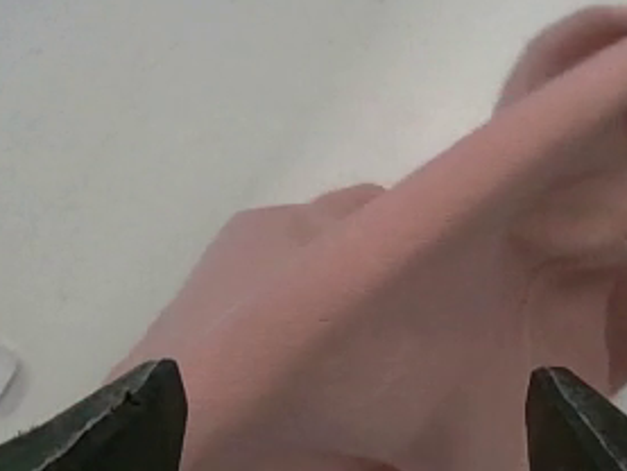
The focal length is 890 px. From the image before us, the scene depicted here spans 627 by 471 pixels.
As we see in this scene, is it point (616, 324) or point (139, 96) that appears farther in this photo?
point (139, 96)

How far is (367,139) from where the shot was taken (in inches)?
20.52

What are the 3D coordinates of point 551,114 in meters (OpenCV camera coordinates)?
(0.049, -0.025, 0.182)

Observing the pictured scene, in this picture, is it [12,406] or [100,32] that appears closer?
[12,406]

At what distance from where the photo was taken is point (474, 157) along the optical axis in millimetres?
183

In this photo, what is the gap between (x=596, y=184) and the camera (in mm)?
199

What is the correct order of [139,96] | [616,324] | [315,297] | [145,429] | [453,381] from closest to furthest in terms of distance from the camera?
[145,429]
[315,297]
[453,381]
[616,324]
[139,96]

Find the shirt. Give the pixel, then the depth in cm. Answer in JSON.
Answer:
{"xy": [424, 302], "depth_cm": 19.4}

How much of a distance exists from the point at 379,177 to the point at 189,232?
0.114 m

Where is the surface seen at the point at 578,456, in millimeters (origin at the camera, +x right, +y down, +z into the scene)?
(34, 28, 109)

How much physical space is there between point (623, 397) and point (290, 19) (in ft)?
0.967

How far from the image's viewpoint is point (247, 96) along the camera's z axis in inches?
21.25

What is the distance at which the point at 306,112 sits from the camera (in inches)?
20.92

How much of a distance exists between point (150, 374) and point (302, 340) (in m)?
0.047

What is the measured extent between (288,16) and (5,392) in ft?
0.904

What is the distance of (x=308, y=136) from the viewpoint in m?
0.527

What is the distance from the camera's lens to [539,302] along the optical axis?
223 millimetres

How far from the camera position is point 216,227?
20.49 inches
